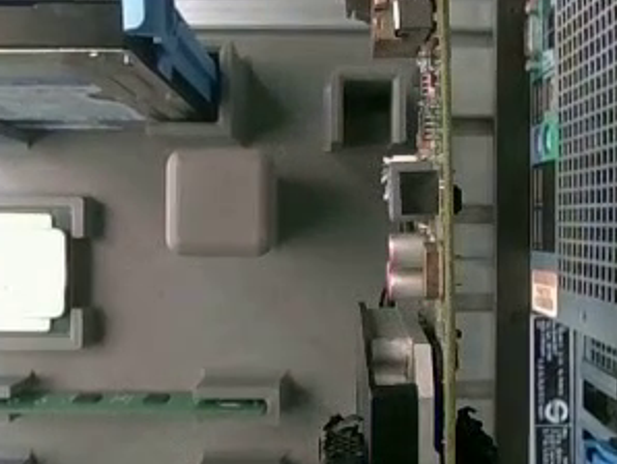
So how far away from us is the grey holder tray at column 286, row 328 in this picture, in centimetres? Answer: 36.5 centimeters
